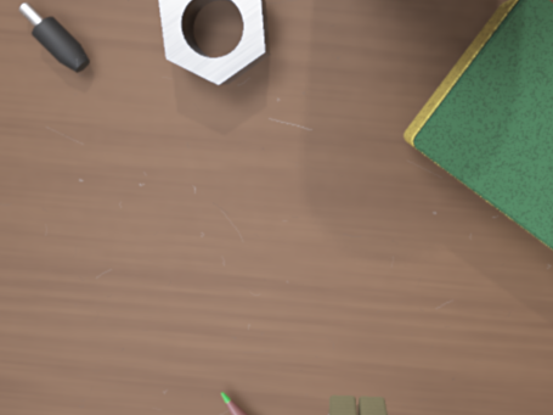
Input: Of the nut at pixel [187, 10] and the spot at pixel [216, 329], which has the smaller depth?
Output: The nut at pixel [187, 10].
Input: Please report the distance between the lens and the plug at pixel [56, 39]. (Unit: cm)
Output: 22.0 cm.
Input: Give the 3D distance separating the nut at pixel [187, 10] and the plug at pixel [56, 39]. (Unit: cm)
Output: 5.6 cm.
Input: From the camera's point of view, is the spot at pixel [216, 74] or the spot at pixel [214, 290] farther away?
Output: The spot at pixel [214, 290].
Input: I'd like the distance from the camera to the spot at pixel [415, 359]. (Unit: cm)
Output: 24.9 cm.
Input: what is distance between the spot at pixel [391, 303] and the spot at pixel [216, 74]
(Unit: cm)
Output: 12.9 cm.
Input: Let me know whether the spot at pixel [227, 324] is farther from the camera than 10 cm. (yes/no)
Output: Yes.
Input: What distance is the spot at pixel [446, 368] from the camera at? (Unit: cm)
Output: 24.9 cm.
